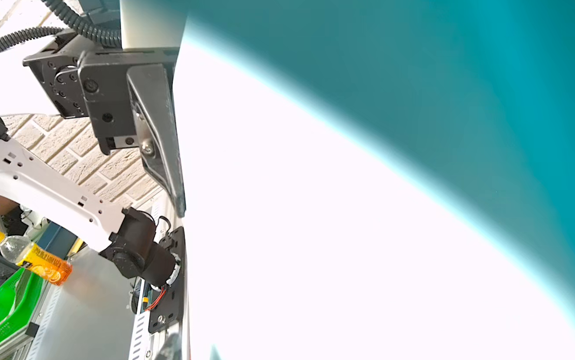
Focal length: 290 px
pixel (118, 181) observed depth (inches): 28.7
pixel (163, 273) camera range (inches): 19.3
pixel (127, 242) distance from lens (inches): 16.9
pixel (173, 298) to pixel (118, 181) dist (inches): 16.1
Euclidean distance pixel (12, 331) to pixel (127, 242) (inches): 31.4
farther from viewpoint pixel (12, 331) vs pixel (173, 298): pixel (12, 331)
pixel (109, 133) or pixel (5, 314) in front: pixel (109, 133)
range pixel (109, 133) to pixel (163, 273) (inches): 15.1
